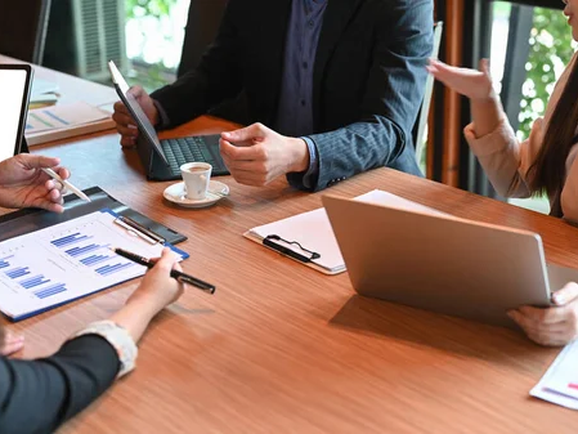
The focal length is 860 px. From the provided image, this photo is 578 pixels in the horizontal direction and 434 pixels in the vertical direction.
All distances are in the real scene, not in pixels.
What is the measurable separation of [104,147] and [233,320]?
0.85 meters

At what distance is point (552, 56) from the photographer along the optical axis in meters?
2.89

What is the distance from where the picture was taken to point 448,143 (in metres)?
3.01

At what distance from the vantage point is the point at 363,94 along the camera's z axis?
193 centimetres

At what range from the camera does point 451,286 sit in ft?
3.90

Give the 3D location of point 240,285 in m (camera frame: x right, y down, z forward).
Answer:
(-0.08, 0.10, 1.32)

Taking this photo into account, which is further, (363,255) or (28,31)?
(28,31)

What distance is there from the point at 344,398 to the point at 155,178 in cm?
82

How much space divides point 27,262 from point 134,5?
128 inches

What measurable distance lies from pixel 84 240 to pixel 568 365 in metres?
0.79

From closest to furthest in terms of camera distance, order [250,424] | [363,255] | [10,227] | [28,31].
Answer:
[250,424] → [363,255] → [10,227] → [28,31]

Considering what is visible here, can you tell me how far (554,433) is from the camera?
981 millimetres

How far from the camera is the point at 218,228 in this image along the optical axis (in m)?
1.52

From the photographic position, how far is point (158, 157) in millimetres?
1823

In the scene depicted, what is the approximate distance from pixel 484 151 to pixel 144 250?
2.52ft

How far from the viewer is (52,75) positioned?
2524 millimetres

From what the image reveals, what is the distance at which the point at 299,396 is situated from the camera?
1.05 metres

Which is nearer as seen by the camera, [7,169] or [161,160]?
[7,169]

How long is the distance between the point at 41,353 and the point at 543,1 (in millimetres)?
2100

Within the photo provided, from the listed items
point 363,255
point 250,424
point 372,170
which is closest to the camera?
point 250,424

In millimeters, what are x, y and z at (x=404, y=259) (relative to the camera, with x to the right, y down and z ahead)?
(160, 59, 1194)

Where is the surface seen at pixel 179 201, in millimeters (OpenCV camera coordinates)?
(-203, -29, 1597)

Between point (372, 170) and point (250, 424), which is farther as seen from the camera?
point (372, 170)
